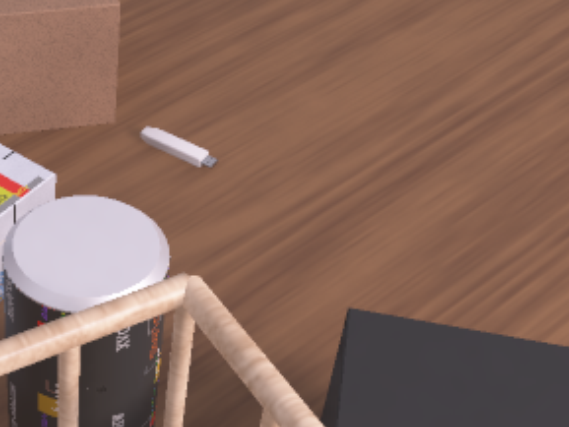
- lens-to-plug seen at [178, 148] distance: 27.9 inches
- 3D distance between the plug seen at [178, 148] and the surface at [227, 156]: 1.2 inches
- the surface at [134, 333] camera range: 18.6 inches
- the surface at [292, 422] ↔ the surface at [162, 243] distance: 5.0 inches
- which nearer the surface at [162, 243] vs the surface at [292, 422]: the surface at [292, 422]
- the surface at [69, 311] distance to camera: 17.8 inches
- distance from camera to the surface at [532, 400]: 19.0 inches
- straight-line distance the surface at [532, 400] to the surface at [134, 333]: 6.0 inches
